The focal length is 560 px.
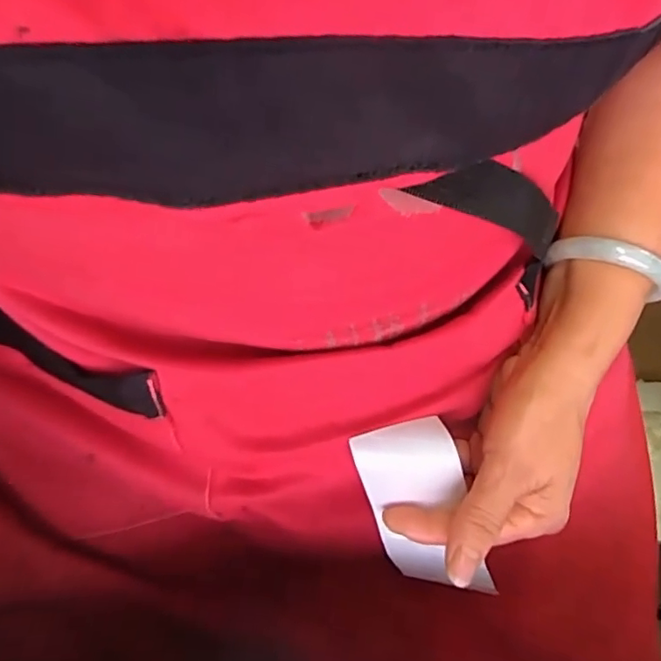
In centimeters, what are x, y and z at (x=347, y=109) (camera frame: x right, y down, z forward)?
(0.5, -6.7, 16.8)

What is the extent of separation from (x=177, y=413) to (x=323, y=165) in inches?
5.68

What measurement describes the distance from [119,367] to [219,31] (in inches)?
6.29

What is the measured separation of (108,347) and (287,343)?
0.079 m

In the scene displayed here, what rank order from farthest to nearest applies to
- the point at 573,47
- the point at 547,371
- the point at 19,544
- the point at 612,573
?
the point at 612,573
the point at 19,544
the point at 547,371
the point at 573,47

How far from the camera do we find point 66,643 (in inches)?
13.53

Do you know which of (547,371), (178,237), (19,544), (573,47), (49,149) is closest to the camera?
(49,149)

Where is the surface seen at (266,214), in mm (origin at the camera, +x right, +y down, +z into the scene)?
(-23, -41, 199)

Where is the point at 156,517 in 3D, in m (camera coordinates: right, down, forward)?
(-0.100, 0.108, 0.328)

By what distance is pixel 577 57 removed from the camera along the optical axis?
0.176 metres

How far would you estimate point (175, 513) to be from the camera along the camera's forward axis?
329 mm

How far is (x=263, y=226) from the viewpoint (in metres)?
0.203

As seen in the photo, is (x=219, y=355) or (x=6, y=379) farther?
(x=6, y=379)

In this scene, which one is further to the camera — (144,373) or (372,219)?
(144,373)

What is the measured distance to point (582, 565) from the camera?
362mm

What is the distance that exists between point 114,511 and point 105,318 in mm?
135

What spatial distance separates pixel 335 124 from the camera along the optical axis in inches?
6.66

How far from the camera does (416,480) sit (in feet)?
0.950

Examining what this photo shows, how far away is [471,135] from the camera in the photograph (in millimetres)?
187

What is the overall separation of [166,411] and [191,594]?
0.499ft

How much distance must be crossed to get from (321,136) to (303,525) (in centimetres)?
25.6

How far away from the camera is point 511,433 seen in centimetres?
26.6

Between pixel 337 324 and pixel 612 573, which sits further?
pixel 612 573
